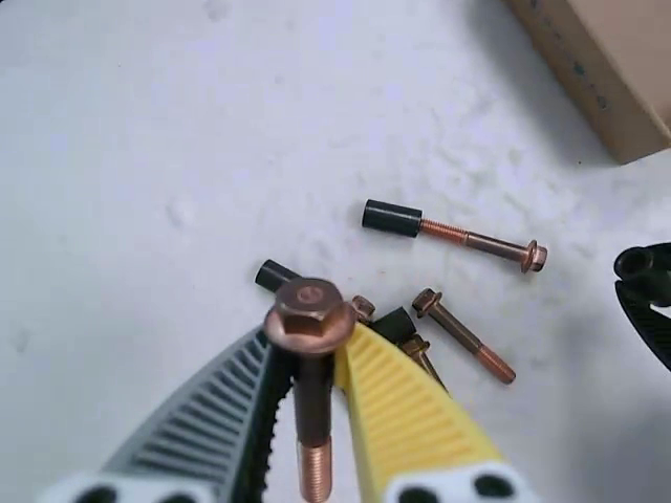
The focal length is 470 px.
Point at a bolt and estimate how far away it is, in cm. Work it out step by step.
Pixel: (427, 303)
Edge pixels: (419, 294), (508, 383)
Size in pixels = sqrt((508 - 419)^2 + (383 - 294)^2) = 126 px
Actual size: about 7.3 cm
Depth = focal length * actual size / size in pixels = 470 * 7.3 / 126 = 27.2 cm
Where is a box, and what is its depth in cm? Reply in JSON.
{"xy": [627, 30], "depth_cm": 28.9}
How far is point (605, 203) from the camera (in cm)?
28.4
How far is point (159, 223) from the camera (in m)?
0.329
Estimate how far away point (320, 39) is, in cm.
32.3
